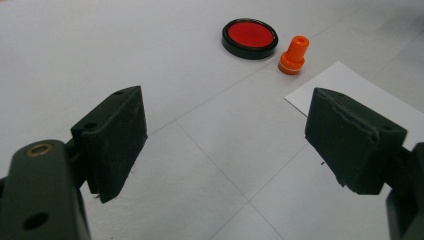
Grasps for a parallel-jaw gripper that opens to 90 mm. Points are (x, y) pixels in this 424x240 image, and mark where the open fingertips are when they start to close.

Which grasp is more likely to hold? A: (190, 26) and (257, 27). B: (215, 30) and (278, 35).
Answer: B

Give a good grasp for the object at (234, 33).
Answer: [[212, 38], [280, 38]]

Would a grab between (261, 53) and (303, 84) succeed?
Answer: No

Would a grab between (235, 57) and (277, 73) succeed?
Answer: No

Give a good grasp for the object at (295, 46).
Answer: [[270, 55], [312, 71]]

